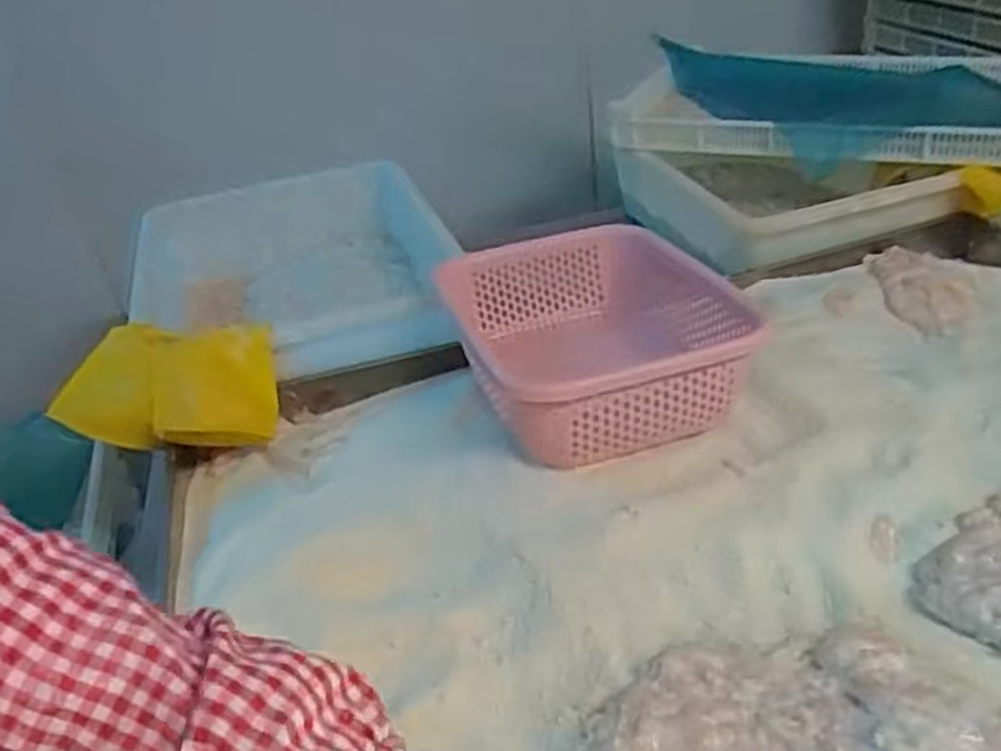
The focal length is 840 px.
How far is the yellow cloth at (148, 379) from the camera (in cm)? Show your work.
Edge pixels: (46, 408), (279, 407)
Physical size: about 20.8 cm
Size in the image = sqrt((279 - 46)^2 + (408 - 407)^2) = 233 px
Distance from the camera = focal length * physical size / size in the image = 840 * 20.8 / 233 = 75.0 cm
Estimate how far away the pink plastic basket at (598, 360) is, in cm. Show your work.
Edge pixels: (474, 378), (750, 302)
Physical size: about 25.9 cm
Size in the image = sqrt((750 - 474)^2 + (378 - 302)^2) = 286 px
Distance from the camera = focal length * physical size / size in the image = 840 * 25.9 / 286 = 76.1 cm
